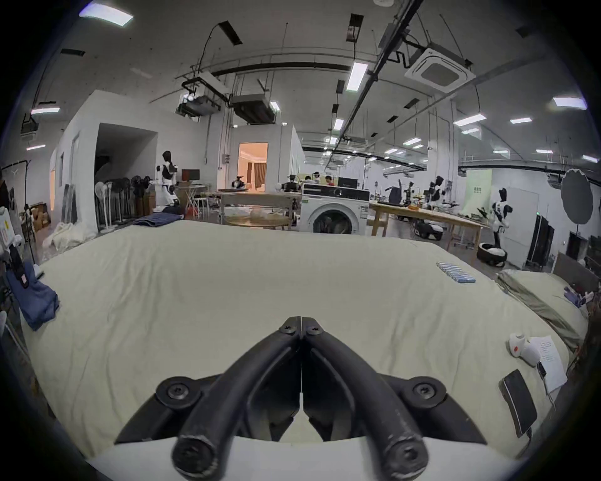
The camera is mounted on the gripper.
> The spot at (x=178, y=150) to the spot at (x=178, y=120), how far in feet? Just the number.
3.3
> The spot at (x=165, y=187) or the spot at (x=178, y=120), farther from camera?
spot at (x=178, y=120)
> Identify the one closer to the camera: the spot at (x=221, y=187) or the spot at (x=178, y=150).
spot at (x=178, y=150)
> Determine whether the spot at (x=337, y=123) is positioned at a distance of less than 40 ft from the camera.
Yes.
